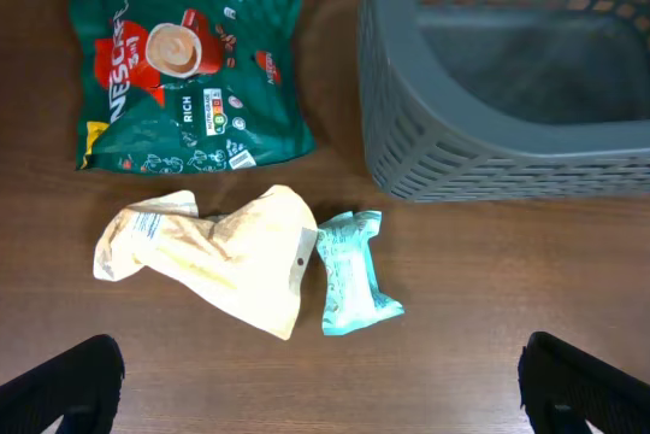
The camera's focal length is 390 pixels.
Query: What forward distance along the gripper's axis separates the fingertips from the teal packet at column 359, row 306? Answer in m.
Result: Approx. 0.230 m
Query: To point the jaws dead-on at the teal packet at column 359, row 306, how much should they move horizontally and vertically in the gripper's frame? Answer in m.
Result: 0.023 m right, 0.170 m down
